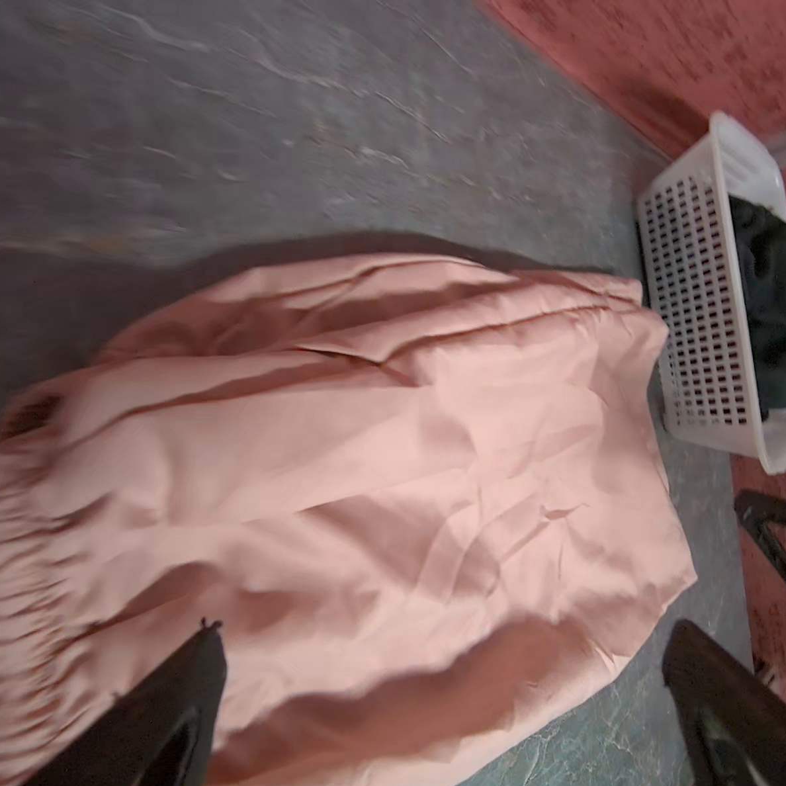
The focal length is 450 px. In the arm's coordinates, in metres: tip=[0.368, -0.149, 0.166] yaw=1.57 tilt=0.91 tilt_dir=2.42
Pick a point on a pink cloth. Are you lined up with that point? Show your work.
Pink cloth: at (351, 461)
Where the gripper would land if lowered vertically: (261, 572)
Offset right in the image ≈ 0.031 m
Offset up in the image ≈ 0.041 m
Image right, in the arm's axes = (cos(yaw), sin(yaw)) = (cos(1.57), sin(1.57)) = (0.001, 1.000)
Image up, in the arm's axes = (-sin(yaw), cos(yaw)) = (-1.000, 0.001)
Move = offset right · image right + offset up · image up = 0.031 · (0.001, 1.000) + 0.041 · (-1.000, 0.001) = (-0.041, 0.031) m
Goal = tip + move = (0.368, -0.149) + (-0.041, 0.031) = (0.327, -0.118) m
Distance to move = √((-0.041)² + 0.031²) = 0.051 m
Lined up (within 0.02 m)? 0.051 ≥ 0.02, so no
